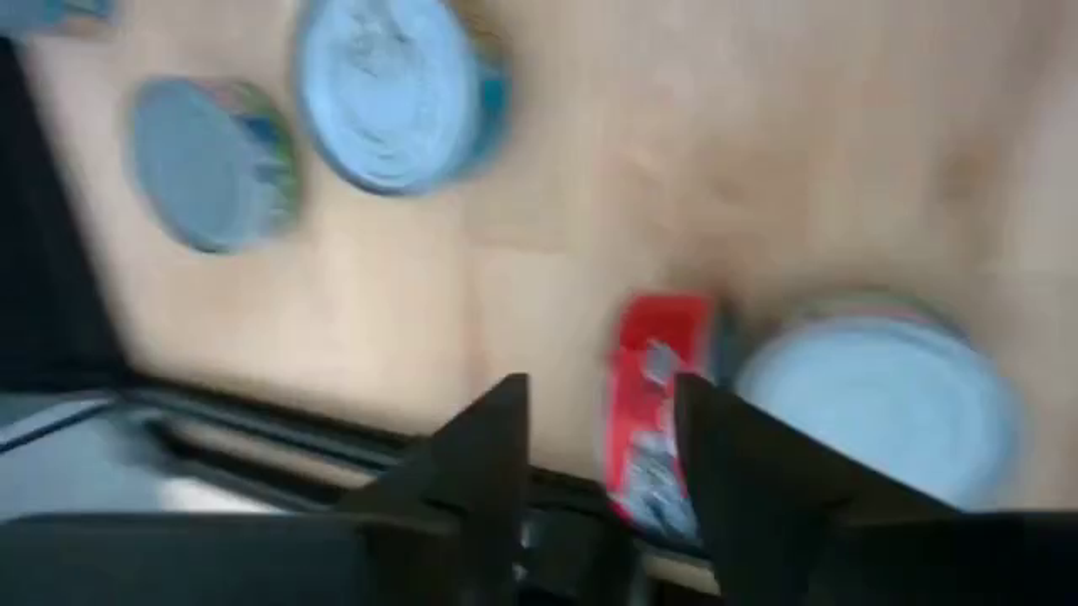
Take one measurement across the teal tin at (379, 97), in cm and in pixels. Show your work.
Physical size ≈ 8.8 cm
Edge pixels: (298, 97), (509, 97)
Size in pixels = 509 - 298 = 211 px
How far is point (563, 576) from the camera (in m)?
0.222
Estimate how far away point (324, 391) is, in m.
0.337
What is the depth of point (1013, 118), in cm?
17.0
